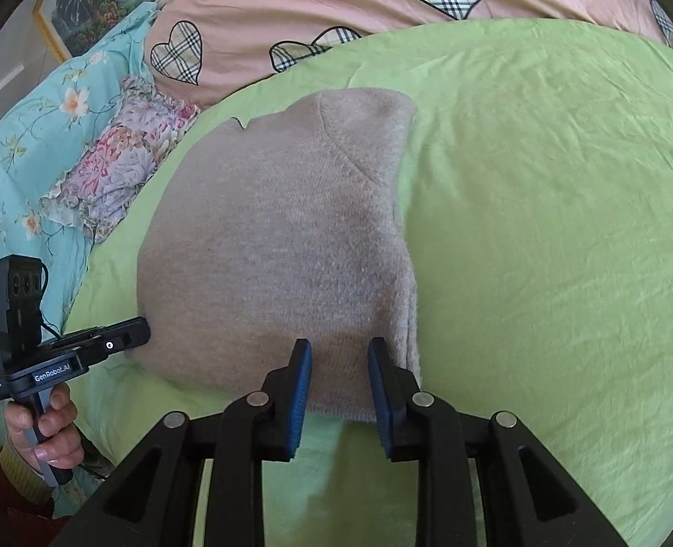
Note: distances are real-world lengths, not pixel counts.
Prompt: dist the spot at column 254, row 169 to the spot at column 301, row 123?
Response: 6.2 cm

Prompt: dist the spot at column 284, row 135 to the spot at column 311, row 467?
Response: 22.0 cm

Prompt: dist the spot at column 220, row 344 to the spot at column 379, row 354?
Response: 9.3 cm

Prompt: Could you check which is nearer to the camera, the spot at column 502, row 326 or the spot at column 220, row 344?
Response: the spot at column 502, row 326

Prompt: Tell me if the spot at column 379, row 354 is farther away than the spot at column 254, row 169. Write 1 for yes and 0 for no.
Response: 0

